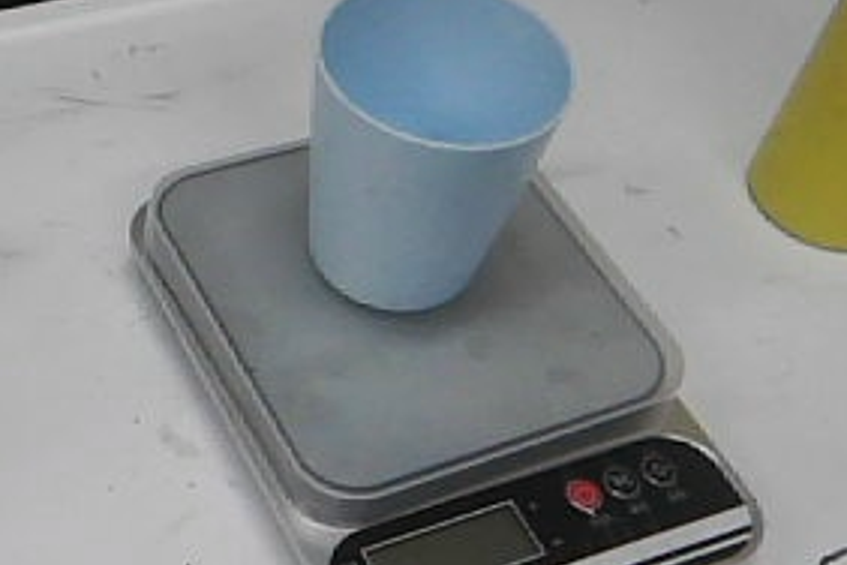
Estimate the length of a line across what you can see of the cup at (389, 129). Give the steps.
Real size: about 6.7 cm
Edges: (317, 95), (521, 192)
Size in the image = sqrt((521 - 317)^2 + (192 - 95)^2) = 226 px
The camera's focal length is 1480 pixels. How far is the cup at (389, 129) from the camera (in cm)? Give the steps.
Distance from the camera = focal length * real size / size in the image = 1480 * 6.7 / 226 = 43.9 cm
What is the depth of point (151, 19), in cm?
60.7
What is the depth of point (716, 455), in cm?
48.0
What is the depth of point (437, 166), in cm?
41.1
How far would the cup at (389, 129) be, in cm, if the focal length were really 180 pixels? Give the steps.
Distance from the camera = focal length * real size / size in the image = 180 * 6.7 / 226 = 5.3 cm
